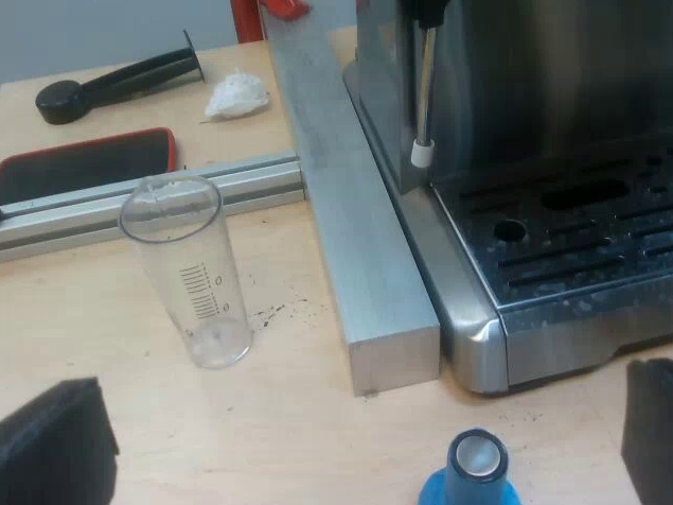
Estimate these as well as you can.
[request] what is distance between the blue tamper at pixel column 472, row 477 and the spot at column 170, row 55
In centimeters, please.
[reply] 52.9 cm
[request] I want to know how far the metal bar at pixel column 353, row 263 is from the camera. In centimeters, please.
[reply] 37.8 cm
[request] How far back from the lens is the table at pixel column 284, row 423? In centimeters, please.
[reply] 36.6 cm
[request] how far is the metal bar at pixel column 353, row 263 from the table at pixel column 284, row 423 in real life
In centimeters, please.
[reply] 10.0 cm
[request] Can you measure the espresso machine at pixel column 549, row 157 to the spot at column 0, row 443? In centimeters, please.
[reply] 39.0 cm
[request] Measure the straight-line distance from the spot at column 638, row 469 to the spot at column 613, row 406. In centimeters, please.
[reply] 26.5 cm
